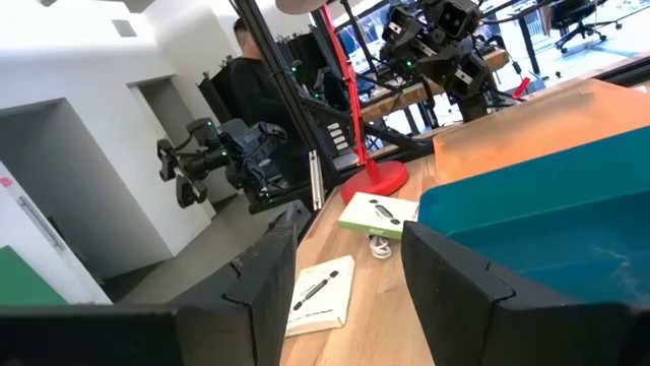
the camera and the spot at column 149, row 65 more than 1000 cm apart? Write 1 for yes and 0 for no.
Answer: 0
